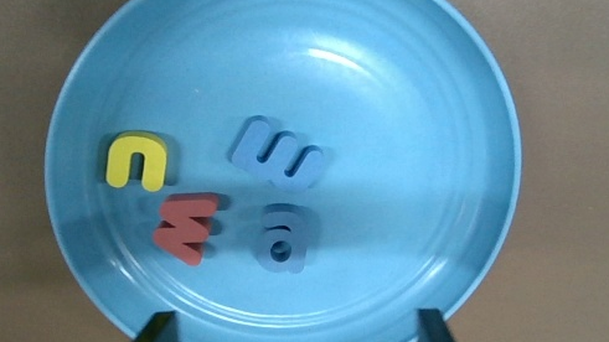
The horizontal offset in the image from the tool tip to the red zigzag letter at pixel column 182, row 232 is 5.5 centimetres to the left.
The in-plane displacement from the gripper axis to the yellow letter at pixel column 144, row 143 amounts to 6.6 centimetres to the left and 5.7 centimetres up.
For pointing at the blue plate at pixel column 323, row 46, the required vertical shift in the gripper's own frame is up.
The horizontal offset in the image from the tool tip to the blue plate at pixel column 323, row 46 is 0.8 centimetres to the right.
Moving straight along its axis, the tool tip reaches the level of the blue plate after 5.1 centimetres.
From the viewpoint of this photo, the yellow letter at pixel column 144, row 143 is 20.0 centimetres away.
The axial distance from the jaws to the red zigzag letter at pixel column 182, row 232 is 5.5 centimetres.
